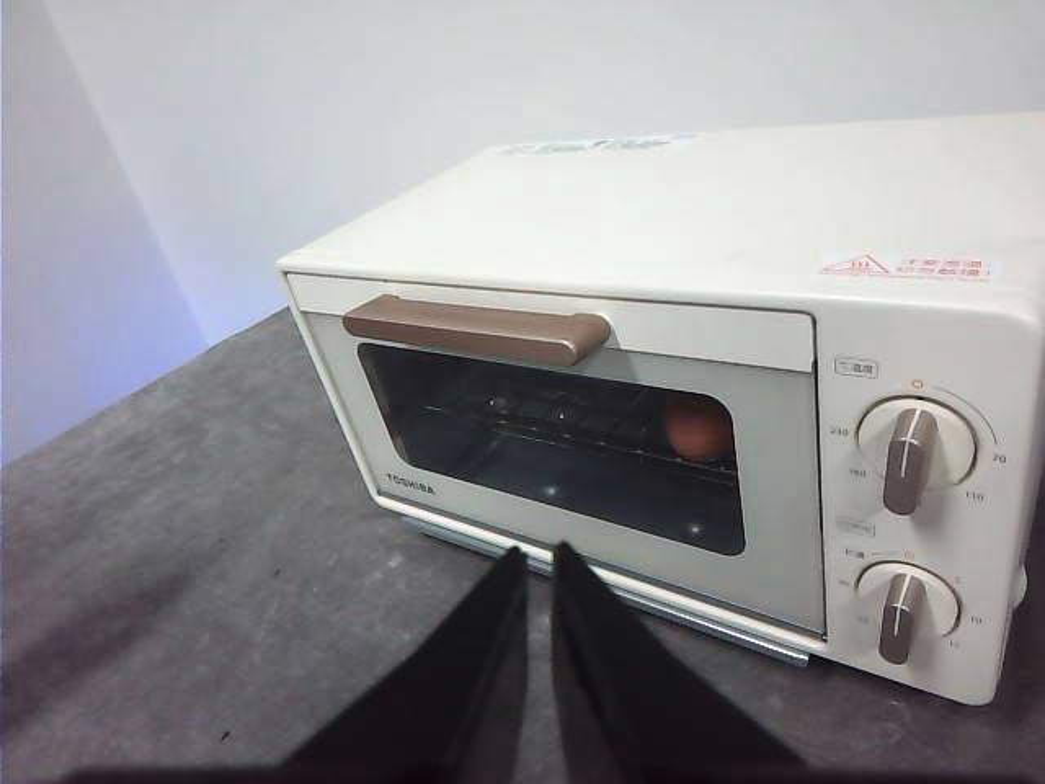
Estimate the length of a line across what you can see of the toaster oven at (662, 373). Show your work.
Real size ≈ 28.1 cm
Edge pixels: (662, 136), (662, 614)
Size in pixels = 614 - 136 = 478 px
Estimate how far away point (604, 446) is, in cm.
45.7
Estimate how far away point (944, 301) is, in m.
0.223
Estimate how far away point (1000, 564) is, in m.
0.256
